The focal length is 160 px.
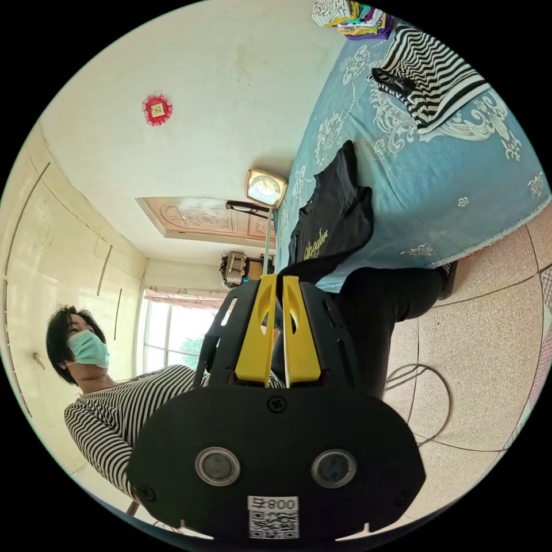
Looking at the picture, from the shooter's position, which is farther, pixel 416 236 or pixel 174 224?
pixel 174 224

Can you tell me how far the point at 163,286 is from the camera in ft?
11.146

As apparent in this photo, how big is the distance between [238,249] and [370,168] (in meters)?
2.884

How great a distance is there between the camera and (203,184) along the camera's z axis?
1.485 m

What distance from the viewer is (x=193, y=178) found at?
137.4 cm

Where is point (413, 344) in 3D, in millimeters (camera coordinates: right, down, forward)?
(746, 347, 645)

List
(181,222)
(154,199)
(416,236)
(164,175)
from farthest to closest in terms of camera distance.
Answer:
(181,222)
(154,199)
(164,175)
(416,236)

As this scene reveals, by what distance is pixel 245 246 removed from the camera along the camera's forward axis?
291.7 centimetres

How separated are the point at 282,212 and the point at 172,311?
3.653 metres

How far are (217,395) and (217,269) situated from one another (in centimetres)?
394.7

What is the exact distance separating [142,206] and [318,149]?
8.035 feet

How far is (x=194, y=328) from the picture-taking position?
3.549 m

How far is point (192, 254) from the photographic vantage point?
3.252 m

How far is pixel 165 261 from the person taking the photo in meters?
3.510

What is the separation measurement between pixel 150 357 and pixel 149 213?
3.583 metres

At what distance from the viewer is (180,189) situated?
1.510 metres

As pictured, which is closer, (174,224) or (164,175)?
(164,175)

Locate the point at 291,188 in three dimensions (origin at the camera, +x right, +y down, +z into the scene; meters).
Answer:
(0.128, -0.757, 1.202)

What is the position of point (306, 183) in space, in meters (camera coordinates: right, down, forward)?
(0.182, -0.591, 0.865)

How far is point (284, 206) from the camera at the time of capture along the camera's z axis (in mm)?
1412

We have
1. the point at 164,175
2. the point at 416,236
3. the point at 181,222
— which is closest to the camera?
the point at 416,236

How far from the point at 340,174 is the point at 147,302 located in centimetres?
473.6
